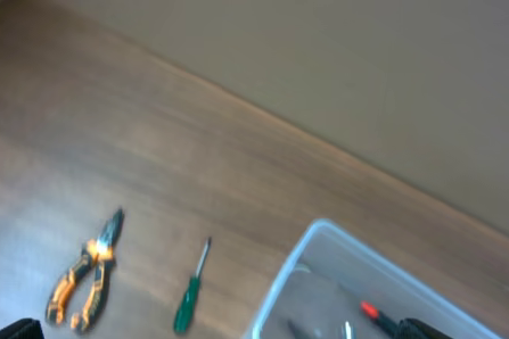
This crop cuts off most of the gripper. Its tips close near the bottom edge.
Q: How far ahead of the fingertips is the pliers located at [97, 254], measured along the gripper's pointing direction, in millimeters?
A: 318 mm
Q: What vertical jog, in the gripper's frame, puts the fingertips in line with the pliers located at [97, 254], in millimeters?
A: 186 mm down
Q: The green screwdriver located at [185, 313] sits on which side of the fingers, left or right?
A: Left
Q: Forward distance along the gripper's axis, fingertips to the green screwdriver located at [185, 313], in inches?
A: 11.1 in
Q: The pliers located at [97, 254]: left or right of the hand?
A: Left
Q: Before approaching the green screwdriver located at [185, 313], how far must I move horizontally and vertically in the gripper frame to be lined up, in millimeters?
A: 48 mm left, 248 mm down
